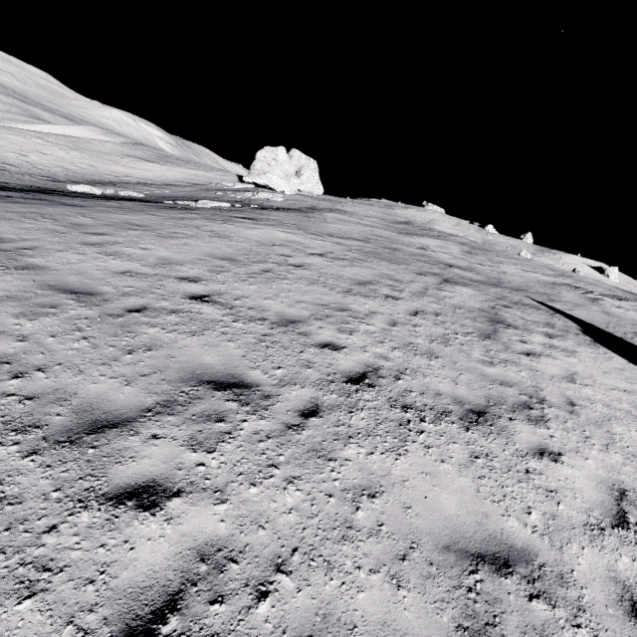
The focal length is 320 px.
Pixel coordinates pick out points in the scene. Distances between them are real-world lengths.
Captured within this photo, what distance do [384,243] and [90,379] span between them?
53.8ft

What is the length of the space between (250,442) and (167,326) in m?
3.12

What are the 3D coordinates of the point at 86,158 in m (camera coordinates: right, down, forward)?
(-29.55, -20.31, 40.50)

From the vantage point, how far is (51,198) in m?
14.1

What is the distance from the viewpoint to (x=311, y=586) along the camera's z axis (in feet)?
9.50

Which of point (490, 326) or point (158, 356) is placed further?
point (490, 326)

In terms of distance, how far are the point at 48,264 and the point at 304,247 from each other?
8233 mm

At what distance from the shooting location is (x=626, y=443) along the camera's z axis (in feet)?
19.7

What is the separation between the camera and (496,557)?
140 inches

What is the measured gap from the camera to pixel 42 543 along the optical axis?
8.91ft

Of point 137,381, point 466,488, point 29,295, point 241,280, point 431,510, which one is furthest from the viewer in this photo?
point 241,280

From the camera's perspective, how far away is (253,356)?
5.79 meters

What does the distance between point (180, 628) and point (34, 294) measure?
6342 millimetres

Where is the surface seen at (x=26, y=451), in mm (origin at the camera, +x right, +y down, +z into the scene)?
(-3094, 1407, 3373)

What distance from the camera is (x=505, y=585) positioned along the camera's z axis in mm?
3303

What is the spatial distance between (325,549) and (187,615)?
130 centimetres

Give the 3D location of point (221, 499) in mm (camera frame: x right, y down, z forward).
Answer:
(-1037, 1931, 3404)

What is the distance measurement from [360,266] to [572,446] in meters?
8.61

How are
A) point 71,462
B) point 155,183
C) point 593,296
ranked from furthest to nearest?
point 155,183 > point 593,296 > point 71,462

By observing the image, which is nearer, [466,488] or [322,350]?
[466,488]

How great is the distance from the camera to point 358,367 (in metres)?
6.23

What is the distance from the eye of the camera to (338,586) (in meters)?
2.95
